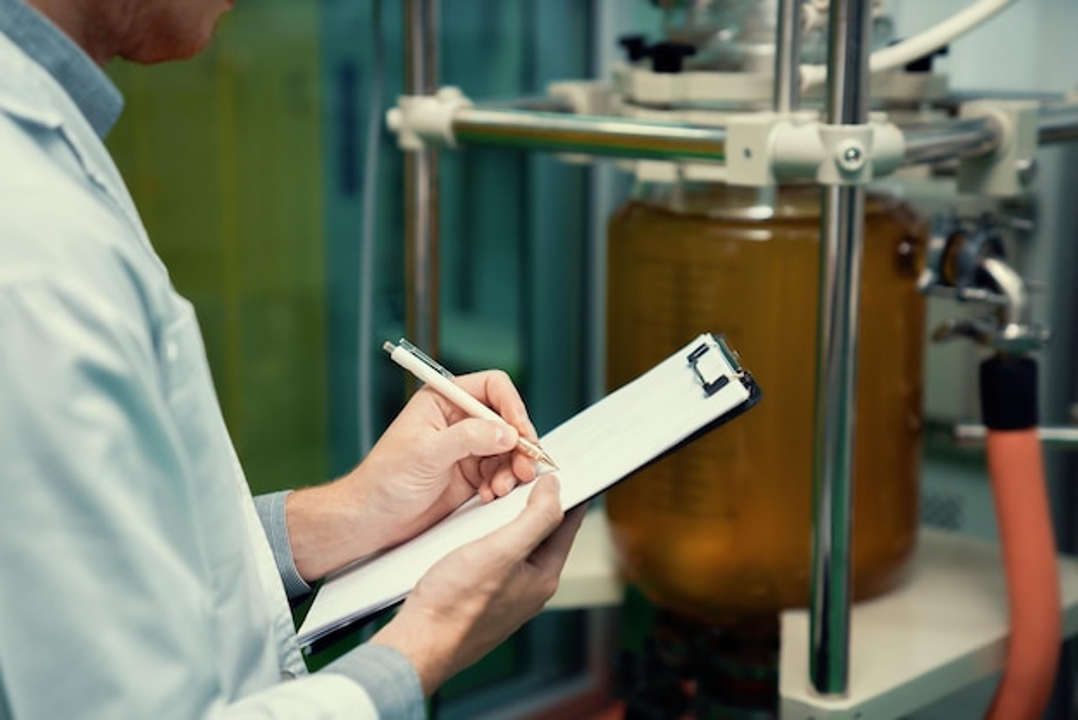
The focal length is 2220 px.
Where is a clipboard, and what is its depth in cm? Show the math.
Pixel: (579, 460)
Endpoints: (300, 629), (737, 364)
Span in pixels = sqrt((737 - 300)**2 + (629 - 364)**2) = 511 px
Physical span ~ 31.9 cm
Depth = focal length * physical span / span in pixels = 2220 * 31.9 / 511 = 138.6 cm
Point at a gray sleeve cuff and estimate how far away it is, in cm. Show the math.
Pixel: (281, 541)
Endpoints: (266, 495), (297, 596)
Span in pixels = sqrt((297 - 266)**2 + (596 - 495)**2) = 106 px
Physical span ~ 7.2 cm
Depth = focal length * physical span / span in pixels = 2220 * 7.2 / 106 = 150.8 cm
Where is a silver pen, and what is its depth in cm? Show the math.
Pixel: (455, 391)
Endpoints: (386, 341), (557, 467)
Span in pixels = sqrt((557 - 386)**2 + (467 - 341)**2) = 212 px
Physical span ~ 13.7 cm
Depth = focal length * physical span / span in pixels = 2220 * 13.7 / 212 = 143.5 cm
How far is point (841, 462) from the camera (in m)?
1.532
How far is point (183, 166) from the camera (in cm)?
211.4
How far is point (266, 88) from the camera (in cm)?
218.1
